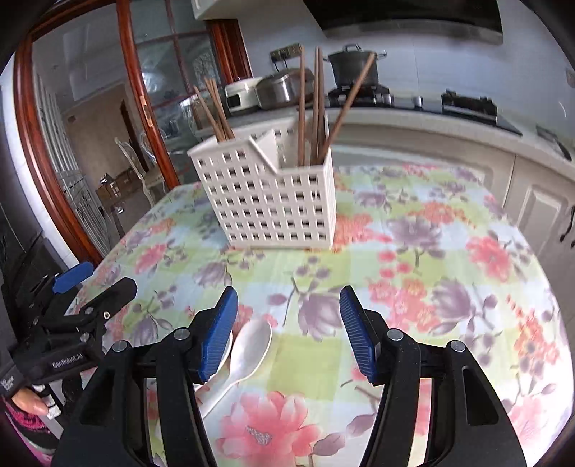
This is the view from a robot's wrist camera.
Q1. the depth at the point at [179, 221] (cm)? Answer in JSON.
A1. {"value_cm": 42.3}

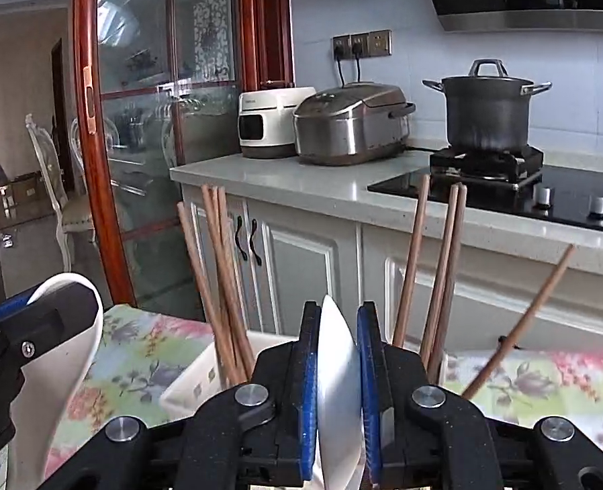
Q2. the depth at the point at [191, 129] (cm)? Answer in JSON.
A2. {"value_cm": 153.2}

